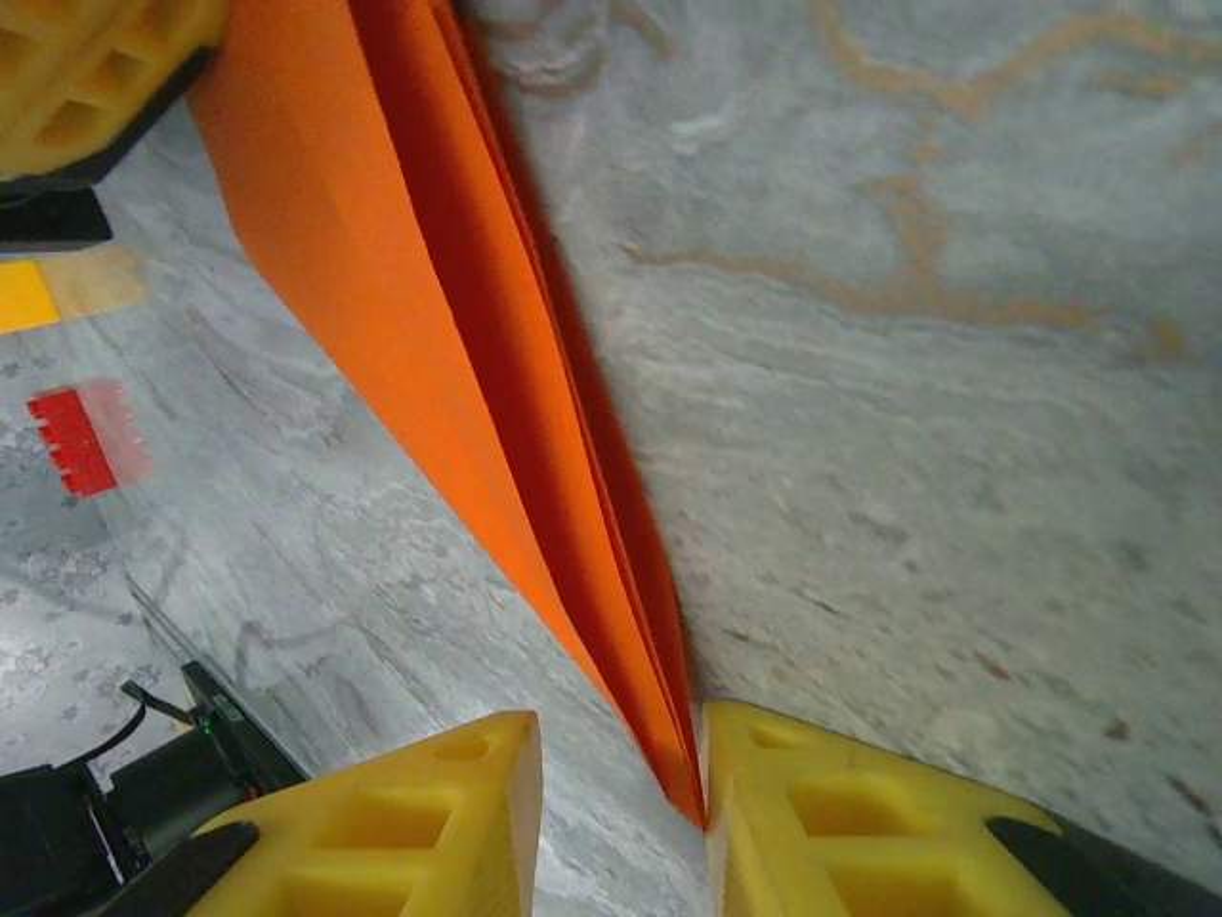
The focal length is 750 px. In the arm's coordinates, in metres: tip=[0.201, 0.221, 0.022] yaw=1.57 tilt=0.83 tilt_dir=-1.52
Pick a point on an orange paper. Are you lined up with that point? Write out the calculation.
Orange paper: at (384, 209)
Going straight down, the gripper lands at: (647, 722)
Error right in the picture ≈ -0.048 m
Error up in the picture ≈ 0.059 m
Picture right, in the arm's axes = (cos(yaw), sin(yaw)) = (cos(1.57), sin(1.57)) = (0.001, 1.000)
Picture up, in the arm's axes = (-sin(yaw), cos(yaw)) = (-1.000, 0.001)
Move = error right * picture right + error up * picture up = -0.048 * (0.001, 1.000) + 0.059 * (-1.000, 0.001) = (-0.059, -0.048) m
New position = tip + move = (0.201, 0.221) + (-0.059, -0.048) = (0.142, 0.173) m
Distance to move = sqrt((-0.059)^2 + (-0.048)^2) = 0.076 m
Lined up (within 0.02 m)? 0.076 >= 0.02, so no
